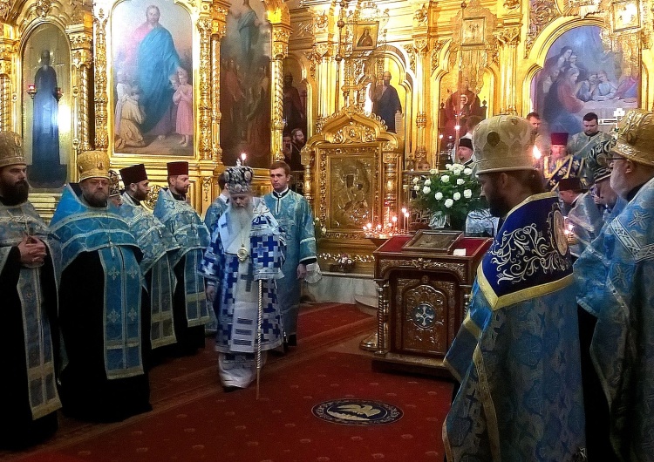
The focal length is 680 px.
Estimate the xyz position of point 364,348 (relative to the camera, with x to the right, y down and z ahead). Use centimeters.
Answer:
(40, 125, 721)

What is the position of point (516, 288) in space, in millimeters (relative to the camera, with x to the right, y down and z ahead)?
(687, 210, 2457)

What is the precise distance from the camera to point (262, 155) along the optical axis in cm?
1178

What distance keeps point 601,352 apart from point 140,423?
326 cm

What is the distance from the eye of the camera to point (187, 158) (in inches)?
415

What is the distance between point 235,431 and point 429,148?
744cm

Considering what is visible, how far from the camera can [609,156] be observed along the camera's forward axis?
10.9 feet

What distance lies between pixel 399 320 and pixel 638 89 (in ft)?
18.5

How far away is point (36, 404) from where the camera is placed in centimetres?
436

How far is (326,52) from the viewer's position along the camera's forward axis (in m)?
12.0

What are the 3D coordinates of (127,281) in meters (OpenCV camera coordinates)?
(-1.49, 0.38, 5.05)

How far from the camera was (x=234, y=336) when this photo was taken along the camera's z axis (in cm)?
571

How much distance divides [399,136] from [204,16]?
365 centimetres

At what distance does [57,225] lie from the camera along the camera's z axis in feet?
16.3

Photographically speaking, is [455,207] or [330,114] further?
[330,114]

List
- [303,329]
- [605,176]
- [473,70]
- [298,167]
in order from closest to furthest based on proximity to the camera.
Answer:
[605,176] → [303,329] → [473,70] → [298,167]

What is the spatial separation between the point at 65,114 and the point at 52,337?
23.8 ft

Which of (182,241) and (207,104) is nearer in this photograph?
(182,241)

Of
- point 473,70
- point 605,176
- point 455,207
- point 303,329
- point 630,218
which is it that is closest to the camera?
point 630,218

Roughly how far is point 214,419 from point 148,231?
240cm

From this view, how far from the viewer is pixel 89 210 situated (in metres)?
5.05

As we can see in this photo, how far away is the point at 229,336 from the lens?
5.73 metres

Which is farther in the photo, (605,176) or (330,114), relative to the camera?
(330,114)
